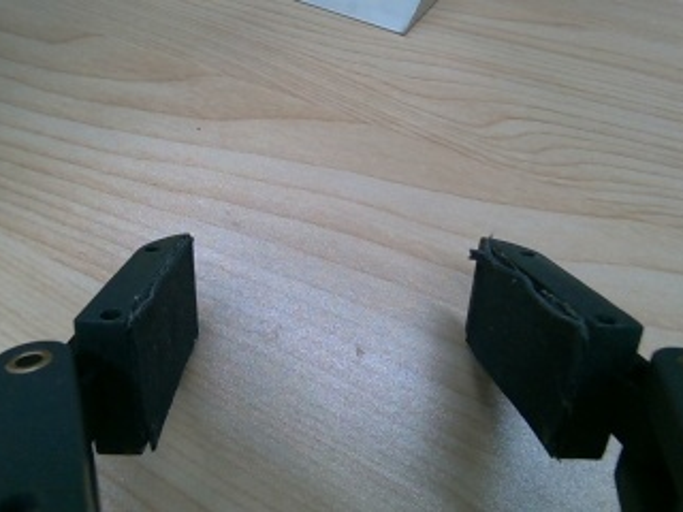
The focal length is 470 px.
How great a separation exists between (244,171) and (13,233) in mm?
63

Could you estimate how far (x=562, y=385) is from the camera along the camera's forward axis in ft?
0.220

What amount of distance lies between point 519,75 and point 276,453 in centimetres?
14.9

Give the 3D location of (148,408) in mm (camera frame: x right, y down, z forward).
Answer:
(-29, 23, 66)

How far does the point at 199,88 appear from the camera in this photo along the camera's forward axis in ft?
0.496

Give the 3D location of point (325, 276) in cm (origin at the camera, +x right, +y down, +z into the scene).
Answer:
(-0.4, 0.5, 11.4)

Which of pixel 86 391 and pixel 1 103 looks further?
pixel 1 103

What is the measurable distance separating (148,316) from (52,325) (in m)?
0.048

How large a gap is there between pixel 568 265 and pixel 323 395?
7.1 cm

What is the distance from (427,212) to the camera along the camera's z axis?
128 millimetres

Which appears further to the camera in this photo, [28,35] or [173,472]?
[28,35]

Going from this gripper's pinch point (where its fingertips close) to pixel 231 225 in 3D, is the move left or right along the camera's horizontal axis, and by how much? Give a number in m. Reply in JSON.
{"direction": "left", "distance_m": 0.027}

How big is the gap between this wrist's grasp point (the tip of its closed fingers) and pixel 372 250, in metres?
0.014

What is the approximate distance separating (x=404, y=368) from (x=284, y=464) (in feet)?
0.106

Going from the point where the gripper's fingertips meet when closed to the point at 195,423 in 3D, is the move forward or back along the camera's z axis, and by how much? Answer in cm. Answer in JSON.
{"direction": "back", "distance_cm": 2.2}

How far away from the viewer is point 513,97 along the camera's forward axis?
0.161 metres

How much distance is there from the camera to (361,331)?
0.106 m

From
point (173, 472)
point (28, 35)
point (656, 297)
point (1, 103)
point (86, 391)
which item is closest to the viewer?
point (86, 391)

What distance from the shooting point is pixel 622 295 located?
0.119 meters

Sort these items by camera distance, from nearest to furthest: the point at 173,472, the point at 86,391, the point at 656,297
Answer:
the point at 86,391 < the point at 173,472 < the point at 656,297

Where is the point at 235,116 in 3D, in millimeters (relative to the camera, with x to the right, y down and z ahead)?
(-34, -44, 144)

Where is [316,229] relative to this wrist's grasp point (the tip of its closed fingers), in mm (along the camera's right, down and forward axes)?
(-4, -13, 9)

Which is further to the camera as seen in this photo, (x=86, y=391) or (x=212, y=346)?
(x=212, y=346)

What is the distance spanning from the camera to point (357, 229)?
123mm

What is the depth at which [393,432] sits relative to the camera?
0.094 metres

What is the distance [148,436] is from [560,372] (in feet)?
0.198

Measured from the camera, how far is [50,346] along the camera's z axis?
6.2 centimetres
